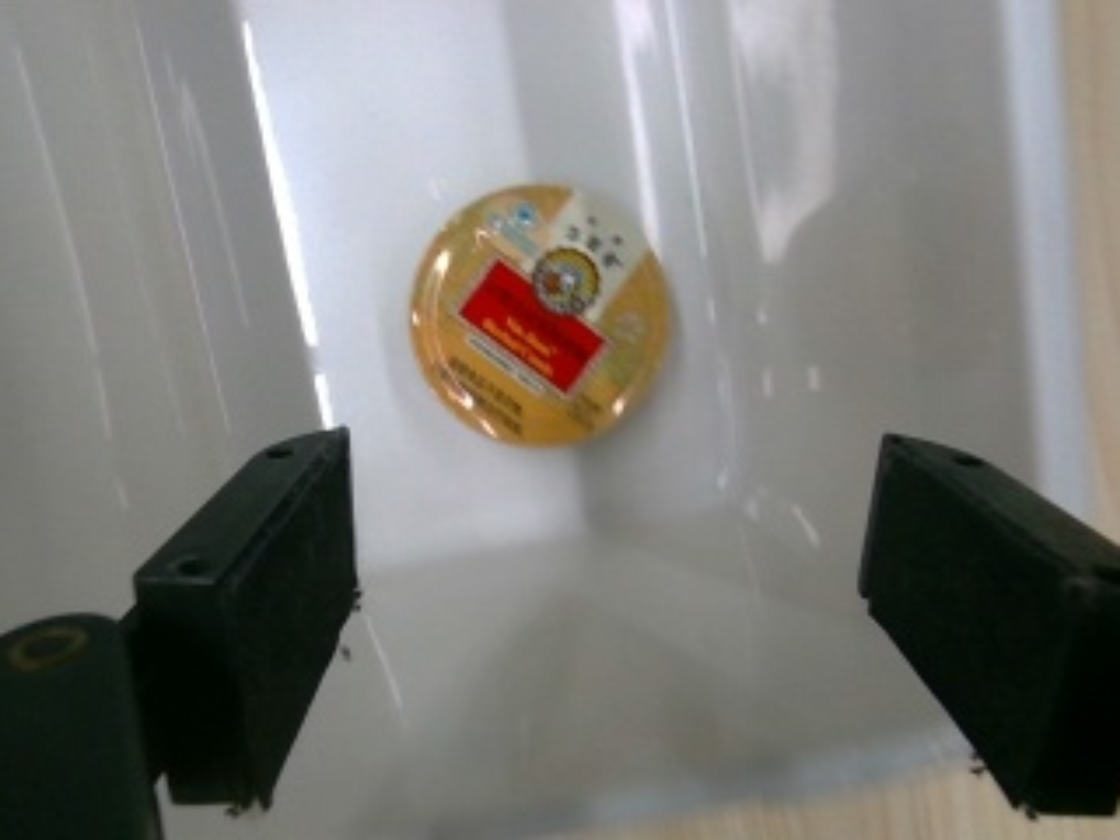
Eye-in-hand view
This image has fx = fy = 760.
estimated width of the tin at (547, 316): 6.9 cm
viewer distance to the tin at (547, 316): 20.0 cm
